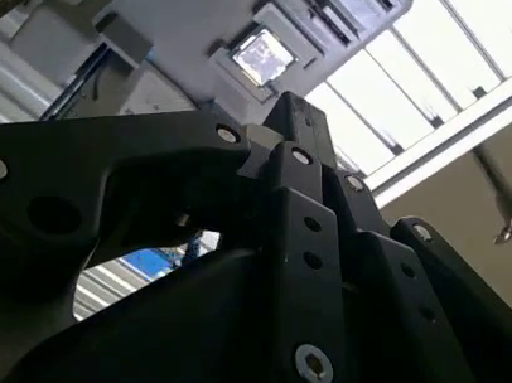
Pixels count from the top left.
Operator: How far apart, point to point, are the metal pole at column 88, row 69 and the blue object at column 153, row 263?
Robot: About 5 inches.
